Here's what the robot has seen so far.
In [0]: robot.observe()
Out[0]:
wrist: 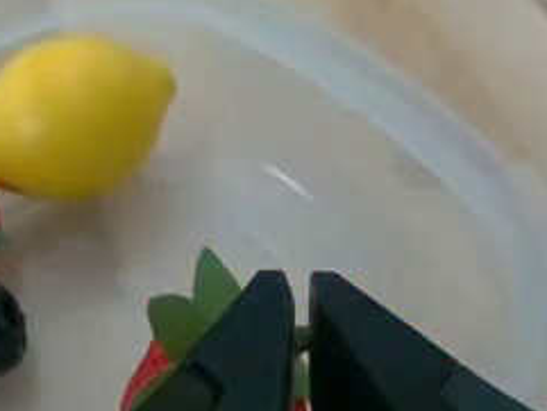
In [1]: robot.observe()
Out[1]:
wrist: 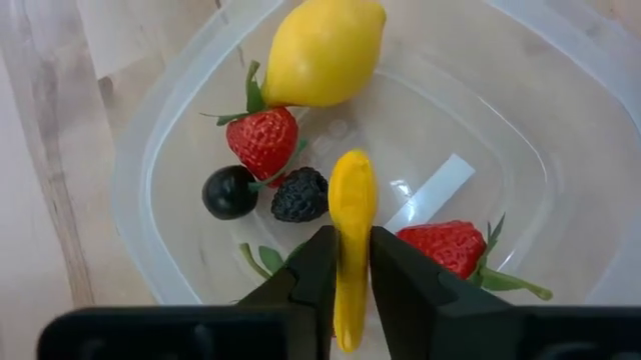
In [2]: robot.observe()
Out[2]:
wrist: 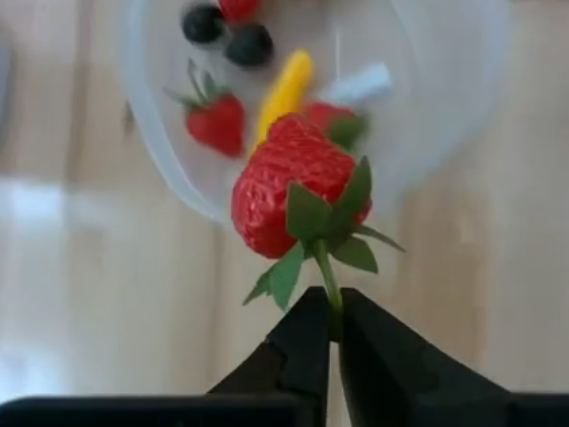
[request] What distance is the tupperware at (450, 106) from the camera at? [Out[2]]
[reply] 0.252 metres
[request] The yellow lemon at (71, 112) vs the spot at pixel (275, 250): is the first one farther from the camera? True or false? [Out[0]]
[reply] false
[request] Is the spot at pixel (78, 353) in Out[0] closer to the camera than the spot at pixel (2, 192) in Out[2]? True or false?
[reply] true
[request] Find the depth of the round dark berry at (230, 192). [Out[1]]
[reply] 0.147 metres
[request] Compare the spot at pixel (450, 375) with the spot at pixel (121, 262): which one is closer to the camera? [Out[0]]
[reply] the spot at pixel (450, 375)
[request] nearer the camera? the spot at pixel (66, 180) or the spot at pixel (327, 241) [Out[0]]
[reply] the spot at pixel (66, 180)
